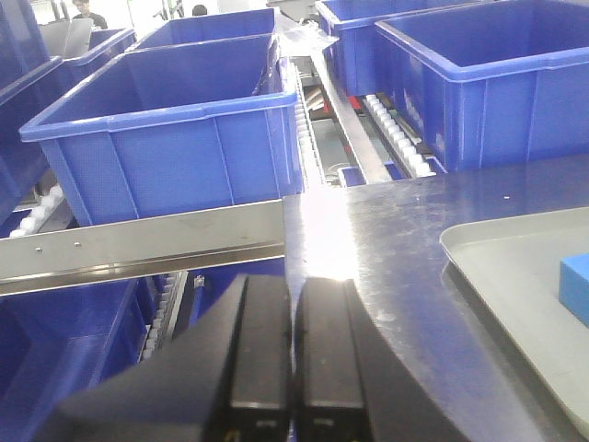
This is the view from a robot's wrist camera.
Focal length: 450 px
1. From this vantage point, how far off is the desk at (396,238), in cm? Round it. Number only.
46
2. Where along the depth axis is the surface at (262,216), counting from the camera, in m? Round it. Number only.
0.63
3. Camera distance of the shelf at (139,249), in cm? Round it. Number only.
66
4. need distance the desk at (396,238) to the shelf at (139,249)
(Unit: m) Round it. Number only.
0.38
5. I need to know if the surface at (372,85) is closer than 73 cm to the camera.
No.
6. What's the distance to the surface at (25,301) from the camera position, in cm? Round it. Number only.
115
